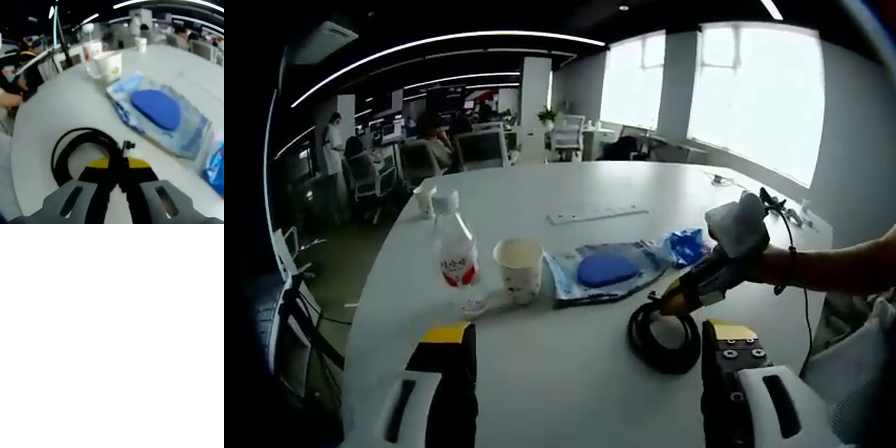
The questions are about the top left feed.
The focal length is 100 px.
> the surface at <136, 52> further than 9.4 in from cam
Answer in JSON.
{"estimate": true}
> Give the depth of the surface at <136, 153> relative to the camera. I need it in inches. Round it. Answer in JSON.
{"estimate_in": 5}
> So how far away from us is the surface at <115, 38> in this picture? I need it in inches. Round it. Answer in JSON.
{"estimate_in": 131}
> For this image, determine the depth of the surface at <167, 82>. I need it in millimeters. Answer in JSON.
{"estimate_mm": 236}
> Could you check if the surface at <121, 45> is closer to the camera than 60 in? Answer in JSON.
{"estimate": false}
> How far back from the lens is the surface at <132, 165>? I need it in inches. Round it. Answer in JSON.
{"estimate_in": 3}
